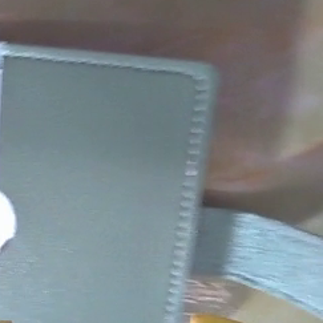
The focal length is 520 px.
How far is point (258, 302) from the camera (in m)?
0.162
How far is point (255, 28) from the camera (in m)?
0.145
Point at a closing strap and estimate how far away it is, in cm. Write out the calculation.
Location: (302, 266)
Edge pixels: (291, 301), (314, 234)
Size in the image = sqrt((314 - 291)^2 + (301 - 234)^2) = 71 px
Physical size: about 2.2 cm
Distance = focal length * physical size / size in the image = 520 * 2.2 / 71 = 16.1 cm
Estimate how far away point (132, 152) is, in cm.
14.8
